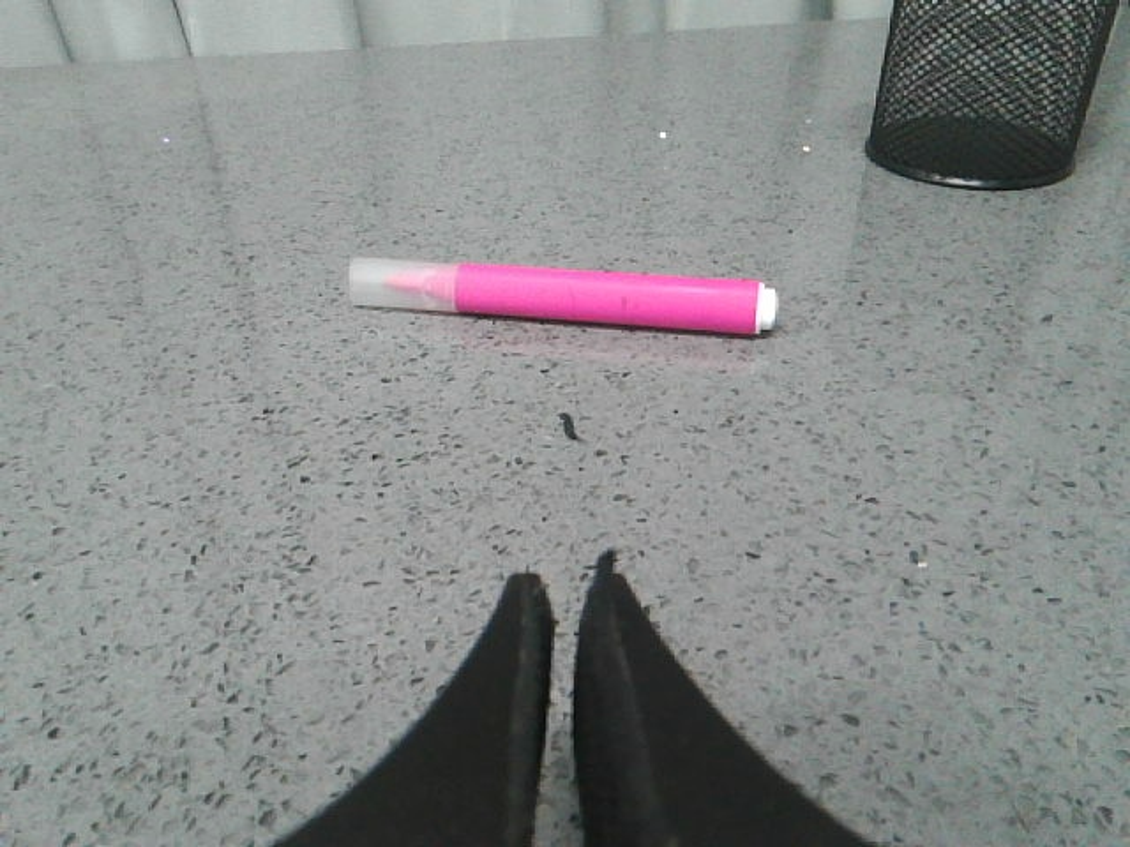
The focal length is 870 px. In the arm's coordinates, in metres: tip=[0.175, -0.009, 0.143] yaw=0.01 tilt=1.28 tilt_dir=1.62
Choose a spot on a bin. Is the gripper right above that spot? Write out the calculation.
Bin: at (989, 89)
Where the gripper would land: (585, 806)
Gap right in the picture ≈ 0.161 m
Gap up in the picture ≈ 0.263 m
Picture right, in the arm's axes = (cos(yaw), sin(yaw)) = (cos(0.01), sin(0.01)) = (1.000, 0.010)
Picture up, in the arm's axes = (-sin(yaw), cos(yaw)) = (-0.010, 1.000)
Move = gap right × picture right + gap up × picture up = 0.161 × (1.000, 0.010) + 0.263 × (-0.010, 1.000) = (0.158, 0.265) m
New position = tip + move = (0.175, -0.009) + (0.158, 0.265) = (0.333, 0.256) m
Length of the move = √(0.158² + 0.265²) = 0.309 m
Lined up (within 0.02 m)? 0.309 ≥ 0.02, so no
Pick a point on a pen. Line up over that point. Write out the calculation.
Pen: at (583, 295)
Where the gripper would land: (585, 806)
Gap right in the picture ≈ 0.003 m
Gap up in the picture ≈ 0.151 m
Picture right, in the arm's axes = (cos(yaw), sin(yaw)) = (cos(0.01), sin(0.01)) = (1.000, 0.010)
Picture up, in the arm's axes = (-sin(yaw), cos(yaw)) = (-0.010, 1.000)
Move = gap right × picture right + gap up × picture up = 0.003 × (1.000, 0.010) + 0.151 × (-0.010, 1.000) = (0.001, 0.151) m
New position = tip + move = (0.175, -0.009) + (0.001, 0.151) = (0.176, 0.142) m
Length of the move = √(0.001² + 0.151²) = 0.151 m
Lined up to begin with (within 0.02 m)? 0.151 ≥ 0.02, so no
